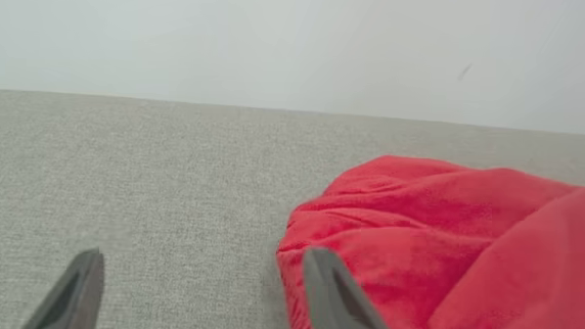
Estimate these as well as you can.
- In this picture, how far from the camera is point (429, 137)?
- 40.6 centimetres
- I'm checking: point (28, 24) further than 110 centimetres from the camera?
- nope
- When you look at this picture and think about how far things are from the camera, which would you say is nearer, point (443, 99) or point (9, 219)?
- point (9, 219)
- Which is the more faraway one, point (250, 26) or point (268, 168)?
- point (250, 26)
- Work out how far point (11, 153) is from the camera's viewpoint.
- 29.7 centimetres
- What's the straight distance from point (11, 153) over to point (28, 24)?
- 31.6 centimetres
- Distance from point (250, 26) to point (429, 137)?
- 26.2 centimetres
